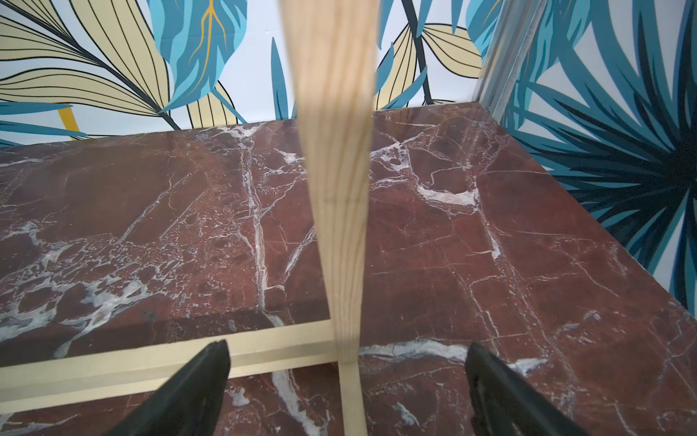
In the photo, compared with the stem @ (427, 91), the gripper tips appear lower.
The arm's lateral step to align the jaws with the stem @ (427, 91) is 14.3 cm to the right.
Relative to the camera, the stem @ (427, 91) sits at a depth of 42.3 cm.
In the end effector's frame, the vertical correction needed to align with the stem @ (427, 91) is 7.6 cm up.
